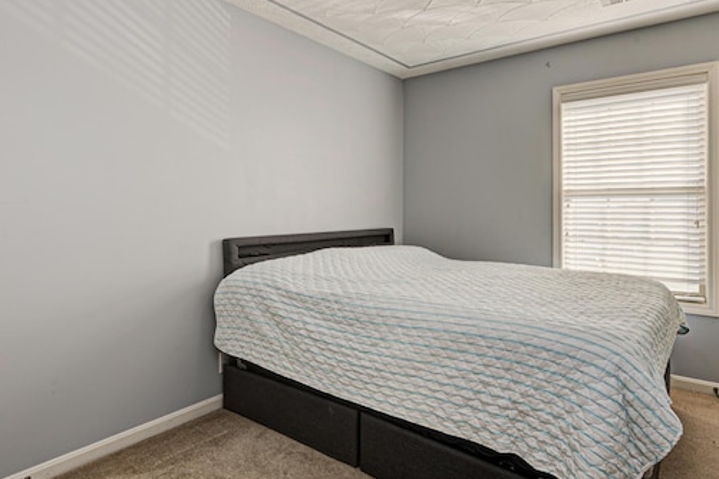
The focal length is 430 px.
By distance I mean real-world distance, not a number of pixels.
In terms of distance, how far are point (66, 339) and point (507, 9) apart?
2.95 metres

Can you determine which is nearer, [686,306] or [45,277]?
[45,277]

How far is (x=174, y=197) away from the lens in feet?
7.99

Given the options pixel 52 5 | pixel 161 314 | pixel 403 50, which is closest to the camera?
pixel 52 5

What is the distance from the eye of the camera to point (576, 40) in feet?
9.69

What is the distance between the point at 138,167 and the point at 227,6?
114 cm

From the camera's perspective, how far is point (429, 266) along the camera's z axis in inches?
111

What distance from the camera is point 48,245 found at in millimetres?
2014

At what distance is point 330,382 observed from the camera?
6.58ft

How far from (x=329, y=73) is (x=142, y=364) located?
232 cm

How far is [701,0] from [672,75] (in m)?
0.45

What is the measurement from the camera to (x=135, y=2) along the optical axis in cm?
221

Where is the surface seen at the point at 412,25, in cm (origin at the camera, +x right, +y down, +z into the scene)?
(37, -146, 280)

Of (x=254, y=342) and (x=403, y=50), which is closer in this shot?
(x=254, y=342)

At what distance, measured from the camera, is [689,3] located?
2.34 metres

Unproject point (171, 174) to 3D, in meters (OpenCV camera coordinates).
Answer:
(-1.01, -0.36, 2.41)

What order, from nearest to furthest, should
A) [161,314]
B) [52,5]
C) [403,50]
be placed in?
[52,5]
[161,314]
[403,50]

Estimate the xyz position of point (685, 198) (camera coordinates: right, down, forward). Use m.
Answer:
(2.16, -0.27, 2.62)

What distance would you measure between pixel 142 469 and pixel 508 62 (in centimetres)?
355

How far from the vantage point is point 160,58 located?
2.32 meters

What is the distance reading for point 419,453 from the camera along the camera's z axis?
5.62ft

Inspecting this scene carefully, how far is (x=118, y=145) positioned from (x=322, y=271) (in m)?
1.19

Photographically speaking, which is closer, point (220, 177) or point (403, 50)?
point (220, 177)
